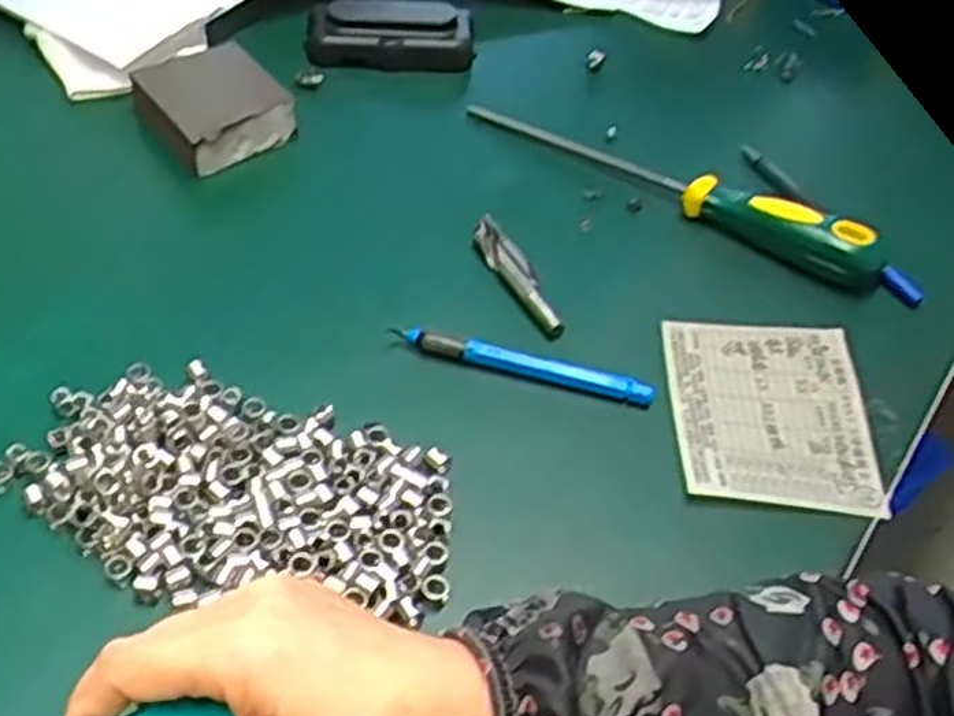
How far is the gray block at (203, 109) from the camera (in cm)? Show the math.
Edges: (152, 130), (279, 83)
Physical size parallel to the image plane ≈ 7.9 cm
Size in the image = √((279 − 152)² + (130 − 83)²) = 135 px
Focal length ≈ 970 px
Distance = focal length × physical size ÷ size in the image = 970 × 7.9 ÷ 135 = 56.8 cm
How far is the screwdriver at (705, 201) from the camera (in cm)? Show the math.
Edges: (466, 111), (882, 267)
Physical size parallel to the image plane ≈ 24.4 cm
Size in the image = √((882 − 466)² + (267 − 111)²) = 444 px
Distance = focal length × physical size ÷ size in the image = 970 × 24.4 ÷ 444 = 53.3 cm
